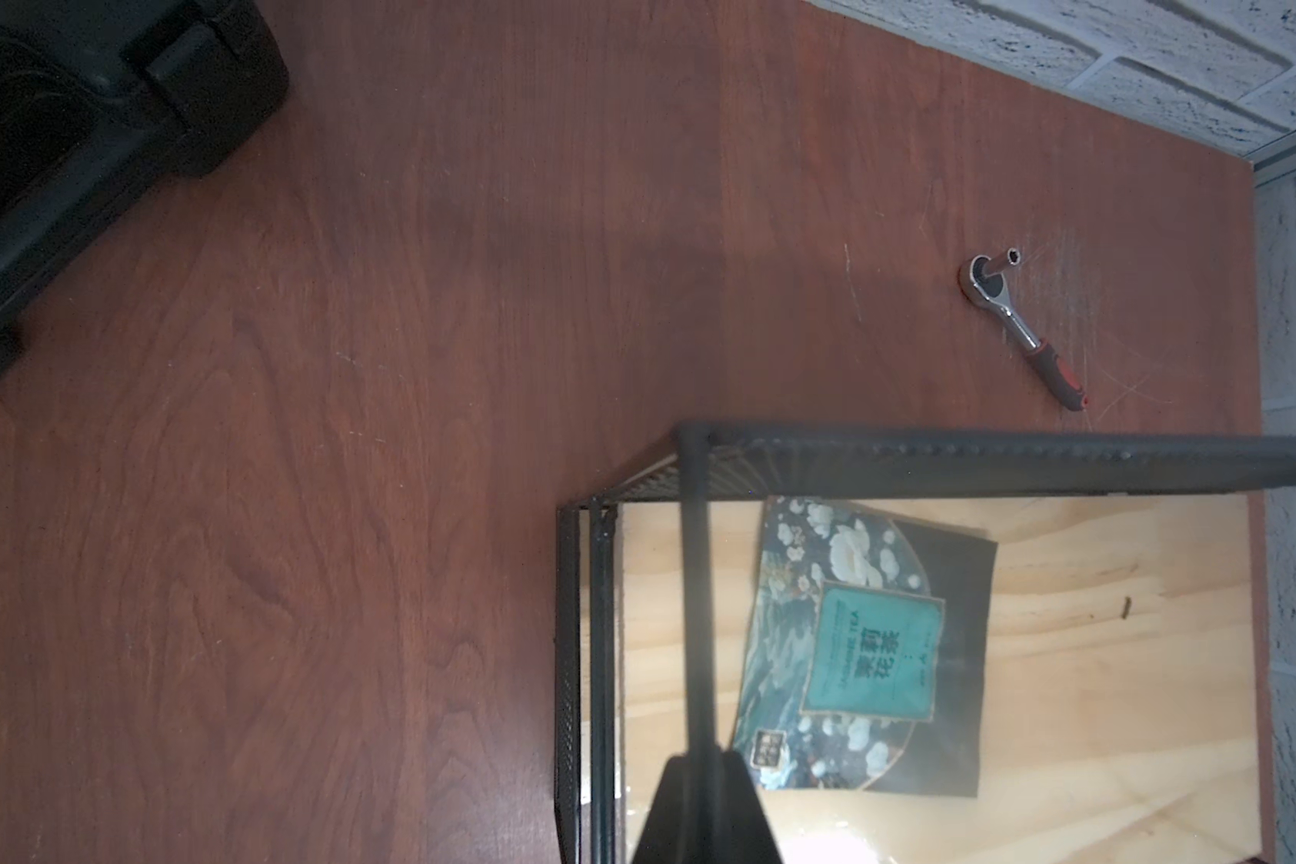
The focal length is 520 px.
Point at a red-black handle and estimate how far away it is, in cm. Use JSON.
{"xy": [1060, 379], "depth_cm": 42.4}
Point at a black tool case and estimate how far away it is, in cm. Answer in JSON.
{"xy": [127, 91], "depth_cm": 19.7}
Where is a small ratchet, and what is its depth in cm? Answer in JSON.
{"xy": [983, 283], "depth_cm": 40.5}
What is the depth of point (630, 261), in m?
0.321
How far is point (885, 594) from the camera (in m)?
0.172
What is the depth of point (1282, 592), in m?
0.566
